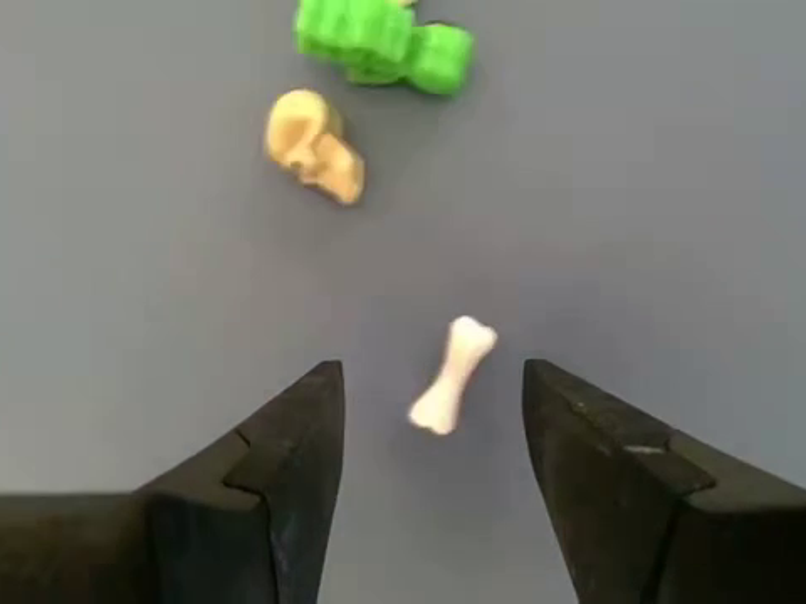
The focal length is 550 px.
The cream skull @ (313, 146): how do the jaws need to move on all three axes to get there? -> left 0.024 m / up 0.046 m / forward 0.016 m
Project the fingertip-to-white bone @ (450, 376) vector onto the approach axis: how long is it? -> about 0.007 m
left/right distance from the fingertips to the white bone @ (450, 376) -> right 0.004 m
